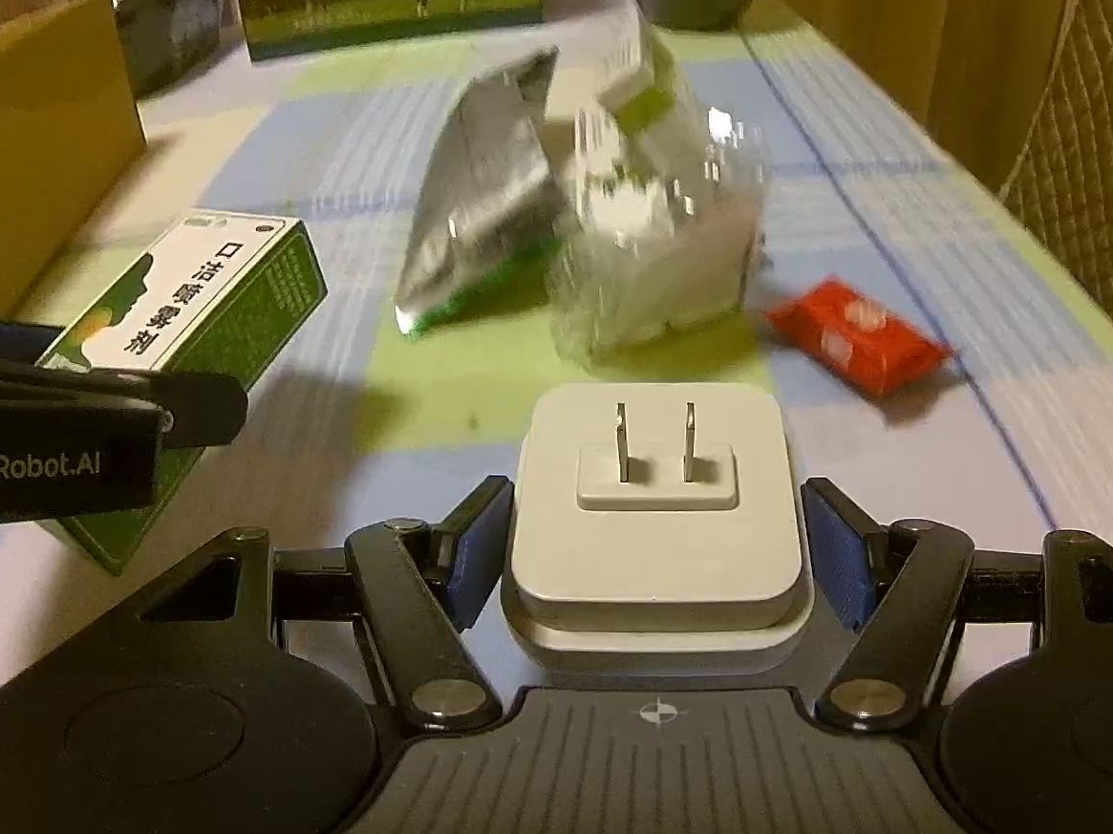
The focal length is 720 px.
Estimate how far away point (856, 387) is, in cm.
24.8
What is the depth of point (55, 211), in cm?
31.5
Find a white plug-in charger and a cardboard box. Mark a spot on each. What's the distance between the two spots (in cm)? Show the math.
White plug-in charger: at (656, 533), depth ~ 11.7 cm
Cardboard box: at (221, 291), depth ~ 16.9 cm
Difference in the image plane ~ 12.7 cm
Depth difference = 16.9 - 11.7 = 5.2 cm
Total distance = sqrt(difference in the image plane**2 + depth difference**2) = sqrt(12.7**2 + 5.2**2) = 13.7 cm
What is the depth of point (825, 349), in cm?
24.5
